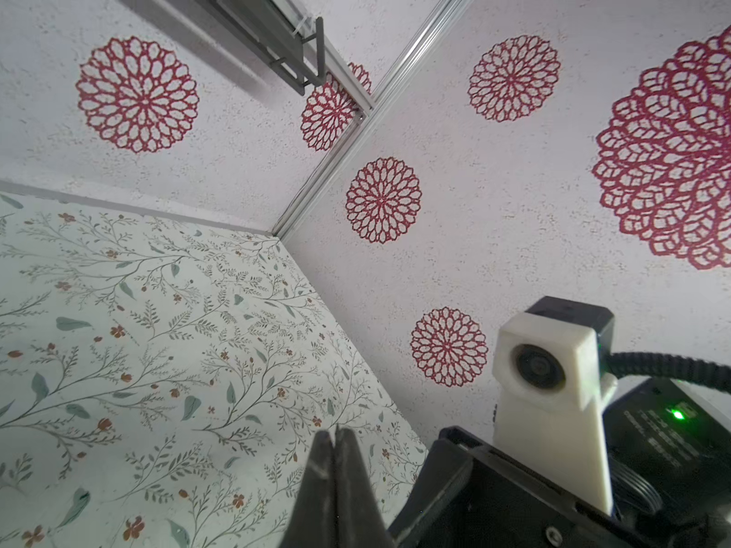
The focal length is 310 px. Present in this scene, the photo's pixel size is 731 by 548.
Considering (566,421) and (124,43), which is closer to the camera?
(566,421)

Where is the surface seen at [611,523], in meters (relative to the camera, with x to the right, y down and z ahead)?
(0.103, 0.099, 0.141)

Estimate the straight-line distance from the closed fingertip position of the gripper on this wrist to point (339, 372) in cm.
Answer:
56.5

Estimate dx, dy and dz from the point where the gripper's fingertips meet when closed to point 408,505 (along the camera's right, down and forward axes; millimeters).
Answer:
(28, 47, 46)

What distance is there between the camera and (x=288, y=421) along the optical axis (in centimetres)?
46.2

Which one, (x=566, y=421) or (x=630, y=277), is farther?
(x=630, y=277)

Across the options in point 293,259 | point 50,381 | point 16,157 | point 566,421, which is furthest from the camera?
point 293,259

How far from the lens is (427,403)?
758 mm

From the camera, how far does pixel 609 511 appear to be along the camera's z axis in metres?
0.147

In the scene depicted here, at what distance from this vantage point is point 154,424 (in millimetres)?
320

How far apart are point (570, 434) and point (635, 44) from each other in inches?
29.00

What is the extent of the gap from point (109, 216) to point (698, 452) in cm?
67.6

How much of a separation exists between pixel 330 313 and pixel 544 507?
0.665 meters

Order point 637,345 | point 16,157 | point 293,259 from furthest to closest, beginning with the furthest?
point 293,259
point 637,345
point 16,157

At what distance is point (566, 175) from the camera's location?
0.632 metres

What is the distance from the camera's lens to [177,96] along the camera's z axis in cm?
47.8

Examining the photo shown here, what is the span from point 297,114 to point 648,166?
0.669m

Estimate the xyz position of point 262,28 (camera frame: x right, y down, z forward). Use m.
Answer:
(-0.135, -0.297, 0.384)

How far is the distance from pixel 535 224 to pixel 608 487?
0.593m

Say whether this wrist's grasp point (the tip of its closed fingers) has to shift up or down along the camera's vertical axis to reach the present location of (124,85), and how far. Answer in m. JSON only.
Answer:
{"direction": "up", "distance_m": 0.312}

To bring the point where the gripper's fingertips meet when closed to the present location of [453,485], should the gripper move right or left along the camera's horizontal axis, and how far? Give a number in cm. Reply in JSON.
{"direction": "right", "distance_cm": 5.1}

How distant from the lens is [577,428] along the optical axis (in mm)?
140

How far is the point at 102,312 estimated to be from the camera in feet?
1.169

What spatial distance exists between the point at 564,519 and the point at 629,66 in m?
0.742

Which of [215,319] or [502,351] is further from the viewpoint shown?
[215,319]

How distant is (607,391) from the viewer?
0.144 m

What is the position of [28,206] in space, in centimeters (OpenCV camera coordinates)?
(-45.6, -8.5, 37.1)
